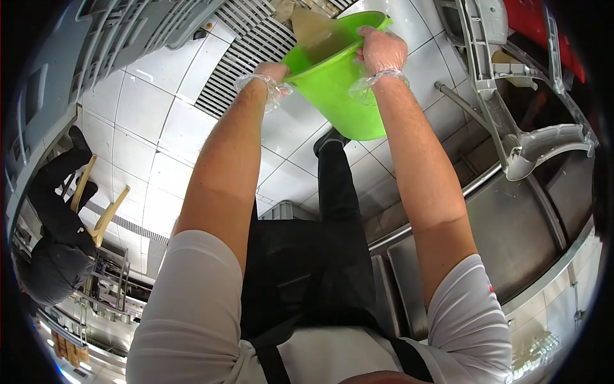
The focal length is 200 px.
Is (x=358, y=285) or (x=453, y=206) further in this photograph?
(x=358, y=285)

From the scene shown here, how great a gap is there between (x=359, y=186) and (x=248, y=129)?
3.431ft

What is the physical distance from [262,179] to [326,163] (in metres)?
0.435

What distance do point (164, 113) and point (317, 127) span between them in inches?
26.81

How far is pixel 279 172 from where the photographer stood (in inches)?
39.94

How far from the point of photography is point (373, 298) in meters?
0.456

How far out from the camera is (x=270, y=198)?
1.152 m

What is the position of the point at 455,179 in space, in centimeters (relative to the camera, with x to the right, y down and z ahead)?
(20.2, -1.9, 21.3)

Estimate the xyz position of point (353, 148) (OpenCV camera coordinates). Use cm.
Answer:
(22.7, -21.8, 93.0)

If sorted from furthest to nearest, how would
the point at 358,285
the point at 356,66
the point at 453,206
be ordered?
the point at 358,285, the point at 356,66, the point at 453,206

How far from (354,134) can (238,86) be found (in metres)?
0.319

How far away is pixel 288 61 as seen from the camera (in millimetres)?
453

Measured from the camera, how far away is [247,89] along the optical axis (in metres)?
0.287

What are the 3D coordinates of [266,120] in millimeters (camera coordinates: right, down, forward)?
(-177, -314, 804)

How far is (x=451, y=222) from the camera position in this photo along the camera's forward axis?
0.676ft

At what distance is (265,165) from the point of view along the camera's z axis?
986 mm

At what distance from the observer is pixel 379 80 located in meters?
0.235

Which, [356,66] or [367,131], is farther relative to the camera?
[367,131]

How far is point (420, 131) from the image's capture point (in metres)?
0.221

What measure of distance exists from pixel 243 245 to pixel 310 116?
675 mm

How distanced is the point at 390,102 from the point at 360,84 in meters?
0.049

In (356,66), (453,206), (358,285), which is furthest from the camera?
(358,285)
